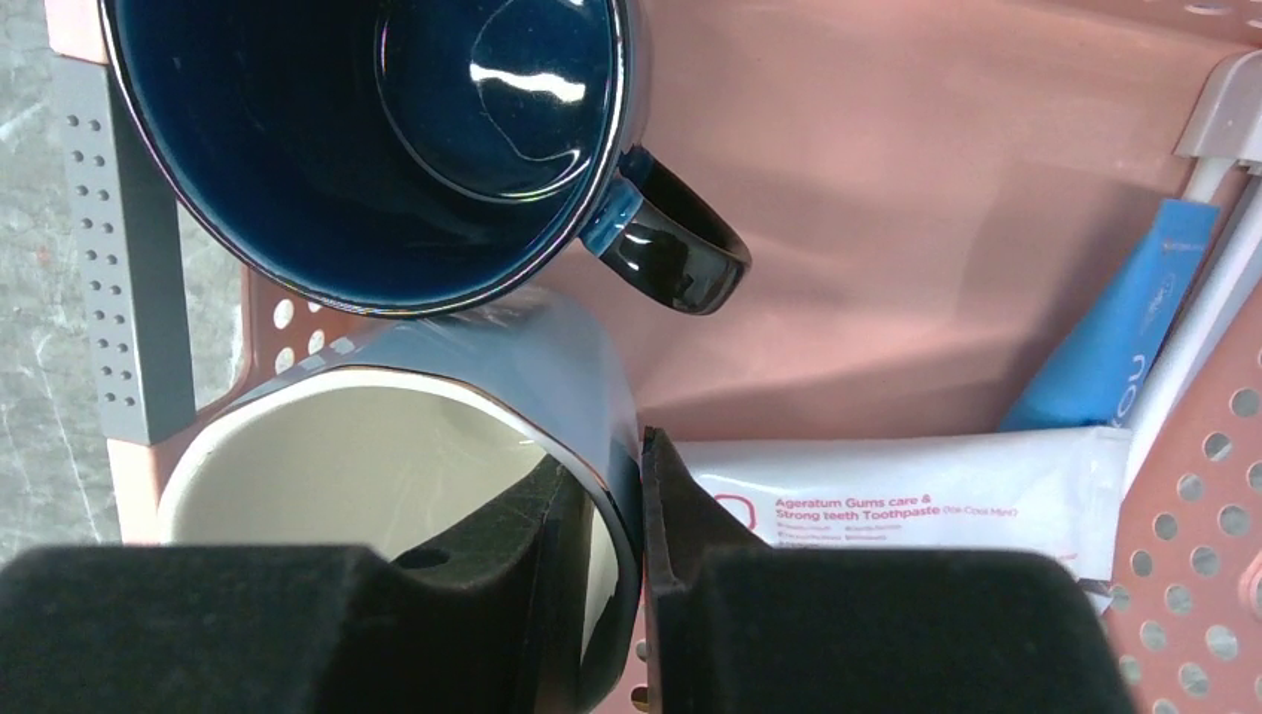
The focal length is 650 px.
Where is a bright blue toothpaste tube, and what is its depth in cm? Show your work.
Position in the image: (1079, 393)
Opposite edges: (1093, 307), (1155, 353)
Size in pixels = sqrt((1155 - 1093)**2 + (353 - 307)**2) = 77 px
Physical size ~ 2.2 cm
Distance from the camera = focal length * physical size / size in pixels = 650 * 2.2 / 77 = 18.6 cm
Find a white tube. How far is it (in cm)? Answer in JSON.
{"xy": [1232, 274], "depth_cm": 17.3}
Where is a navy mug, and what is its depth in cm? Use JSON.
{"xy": [392, 140], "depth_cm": 17.9}
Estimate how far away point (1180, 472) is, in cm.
19.5
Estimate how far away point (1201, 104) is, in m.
0.170
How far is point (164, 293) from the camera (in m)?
0.135
